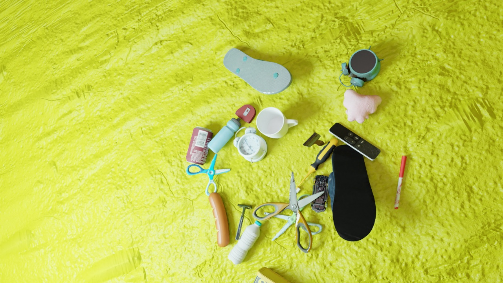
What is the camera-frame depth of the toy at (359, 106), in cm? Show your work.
Edge pixels: (344, 93), (381, 102)
Actual span parallel to the image plane ≈ 10.6 cm
Span in pixels = √((381 - 344)² + (102 - 93)²) = 38 px
Focal length ≈ 360 px
Distance = focal length × actual span / span in pixels = 360 × 10.6 / 38 = 100.4 cm
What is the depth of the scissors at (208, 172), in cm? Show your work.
Edge pixels: (190, 164), (216, 192)
Actual span parallel to the image plane ≈ 11.4 cm
Span in pixels = √((216 - 190)² + (192 - 164)²) = 38 px
Distance = focal length × actual span / span in pixels = 360 × 11.4 / 38 = 108.0 cm
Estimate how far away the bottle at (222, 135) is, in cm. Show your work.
Edge pixels: (239, 118), (211, 150)
Actual span parallel to the image plane ≈ 13.1 cm
Span in pixels = √((239 - 211)² + (150 - 118)²) = 43 px
Distance = focal length × actual span / span in pixels = 360 × 13.1 / 43 = 109.7 cm
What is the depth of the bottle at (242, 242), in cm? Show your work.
Edge pixels: (259, 221), (232, 262)
Actual span parallel to the image plane ≈ 14.1 cm
Span in pixels = √((259 - 232)² + (262 - 221)²) = 49 px
Distance = focal length × actual span / span in pixels = 360 × 14.1 / 49 = 103.6 cm
